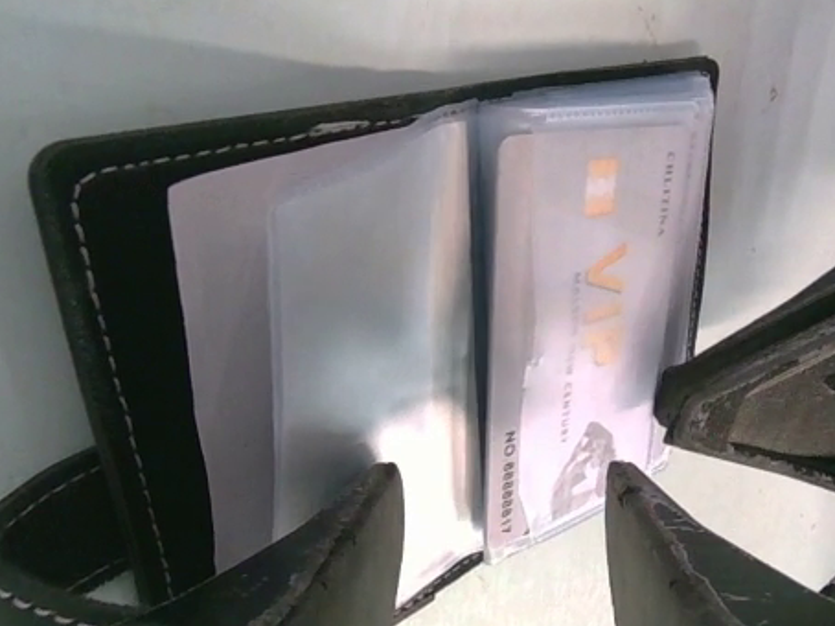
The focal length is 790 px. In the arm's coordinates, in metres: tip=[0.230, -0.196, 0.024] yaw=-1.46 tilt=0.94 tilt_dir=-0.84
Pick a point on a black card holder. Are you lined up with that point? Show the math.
Black card holder: pixel (100, 179)
Going straight down, the gripper lands at: (450, 456)
Gap right in the picture ≈ -0.057 m
Gap up in the picture ≈ 0.061 m
Picture right, in the arm's axes = (cos(yaw), sin(yaw)) = (cos(-1.46), sin(-1.46)) = (0.111, -0.994)
Picture up, in the arm's axes = (-sin(yaw), cos(yaw)) = (0.994, 0.111)
Move = gap right × picture right + gap up × picture up = -0.057 × (0.111, -0.994) + 0.061 × (0.994, 0.111) = (0.054, 0.063) m
New position = tip + move = (0.230, -0.196) + (0.054, 0.063) = (0.284, -0.133) m
Distance to move = √(0.054² + 0.063²) = 0.083 m
Lined up (within 0.02 m)? 0.083 ≥ 0.02, so no
